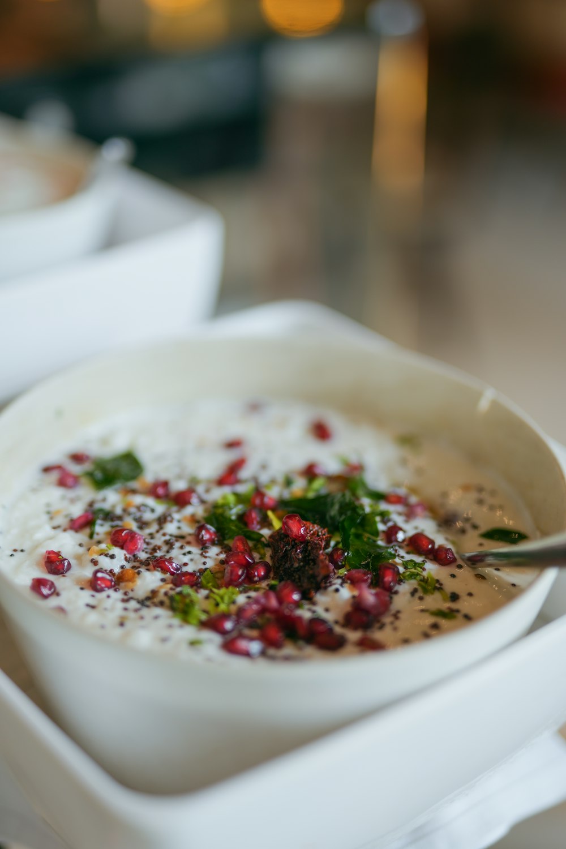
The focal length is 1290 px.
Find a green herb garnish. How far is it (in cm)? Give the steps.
Pixel: (114, 470)
Edges: (85, 476), (141, 463)
Apparent size = sqrt((141 - 85)^2 + (476 - 463)^2) = 57 px
Actual size ≈ 2.1 cm
Distance = focal length * actual size / apparent size = 1290 * 2.1 / 57 = 47.5 cm
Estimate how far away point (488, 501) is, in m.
0.46
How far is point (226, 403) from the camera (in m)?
0.52
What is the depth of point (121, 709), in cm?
37.1
